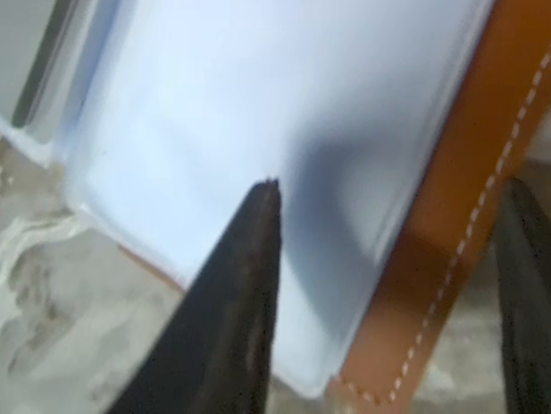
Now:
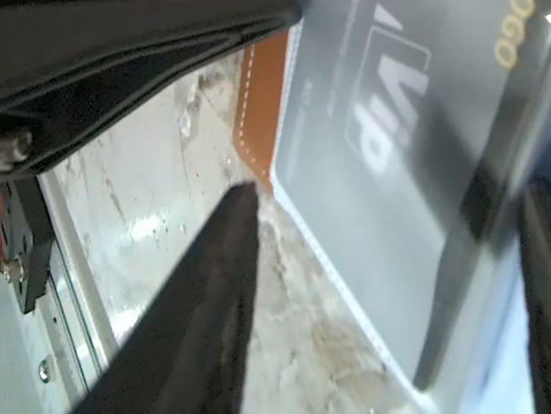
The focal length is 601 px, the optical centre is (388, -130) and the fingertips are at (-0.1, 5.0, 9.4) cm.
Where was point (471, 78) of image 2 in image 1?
out of view
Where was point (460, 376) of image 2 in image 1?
[59, 102]
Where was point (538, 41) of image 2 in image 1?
out of view
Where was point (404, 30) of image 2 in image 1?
out of view
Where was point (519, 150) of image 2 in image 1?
out of view
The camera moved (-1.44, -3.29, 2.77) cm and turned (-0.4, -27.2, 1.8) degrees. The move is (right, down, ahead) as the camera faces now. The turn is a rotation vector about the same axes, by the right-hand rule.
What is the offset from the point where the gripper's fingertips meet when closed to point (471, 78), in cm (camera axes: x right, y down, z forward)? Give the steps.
Match in image 1: out of view, so can't triangulate
Depth ≈ 9.5 cm
Right of the camera ≈ 1.3 cm
Down from the camera ≈ 3.1 cm
From the fingertips = (right, down, depth) - fingertips = (1.3, 3.1, 9.5) - (-0.1, 5.0, 9.4) = (1.4, -1.9, 0.1) cm
Between the fingers? maybe
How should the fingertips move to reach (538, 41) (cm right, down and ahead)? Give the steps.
Match in image 1: out of view, so can't triangulate
Depth ≈ 8.6 cm
Right of the camera ≈ 2.2 cm
Down from the camera ≈ 2.3 cm
From the fingertips = (right, down, depth) - fingertips = (2.2, 2.3, 8.6) - (-0.1, 5.0, 9.4) = (2.3, -2.7, -0.8) cm
Between the fingers? no
